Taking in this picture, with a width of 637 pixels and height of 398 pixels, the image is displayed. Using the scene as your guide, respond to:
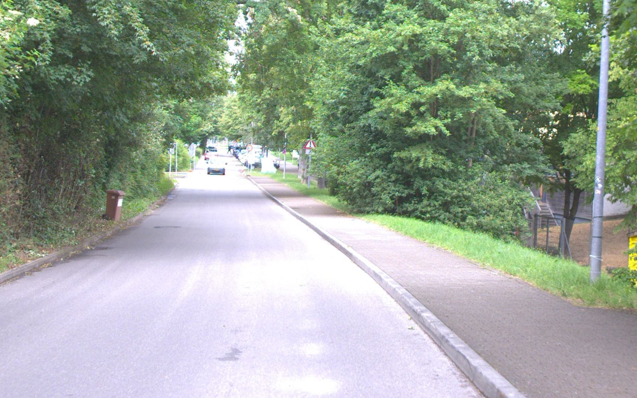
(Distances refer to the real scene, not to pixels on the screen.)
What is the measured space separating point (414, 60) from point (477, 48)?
88.1 inches

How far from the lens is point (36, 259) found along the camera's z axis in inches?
900

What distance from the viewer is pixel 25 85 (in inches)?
846

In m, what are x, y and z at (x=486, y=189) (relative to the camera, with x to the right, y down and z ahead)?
(5.69, -0.32, 43.91)

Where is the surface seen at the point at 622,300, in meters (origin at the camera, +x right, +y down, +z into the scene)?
(3.90, 1.29, 16.61)

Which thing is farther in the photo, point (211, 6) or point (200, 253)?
point (200, 253)

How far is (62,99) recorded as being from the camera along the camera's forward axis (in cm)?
2398

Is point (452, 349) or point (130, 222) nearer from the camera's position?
point (452, 349)

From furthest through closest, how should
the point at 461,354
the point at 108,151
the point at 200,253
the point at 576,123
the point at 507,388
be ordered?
the point at 576,123
the point at 108,151
the point at 200,253
the point at 461,354
the point at 507,388

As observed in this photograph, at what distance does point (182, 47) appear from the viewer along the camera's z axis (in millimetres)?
25907

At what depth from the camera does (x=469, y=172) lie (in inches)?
1741

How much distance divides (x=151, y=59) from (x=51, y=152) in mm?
4449

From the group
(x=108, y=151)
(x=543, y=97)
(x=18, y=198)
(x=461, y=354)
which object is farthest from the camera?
(x=543, y=97)

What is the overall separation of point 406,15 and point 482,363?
111ft

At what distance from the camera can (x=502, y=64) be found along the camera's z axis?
45.9 meters

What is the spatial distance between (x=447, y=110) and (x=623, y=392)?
36096mm

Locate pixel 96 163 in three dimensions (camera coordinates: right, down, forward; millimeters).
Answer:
(-5601, -896, 32670)

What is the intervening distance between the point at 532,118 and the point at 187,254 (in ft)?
76.6

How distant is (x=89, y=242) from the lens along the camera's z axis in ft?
94.7

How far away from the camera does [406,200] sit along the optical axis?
44733 mm

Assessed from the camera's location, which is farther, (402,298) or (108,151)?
(108,151)

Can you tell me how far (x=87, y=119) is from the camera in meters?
27.6

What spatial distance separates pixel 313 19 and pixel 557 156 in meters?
16.8
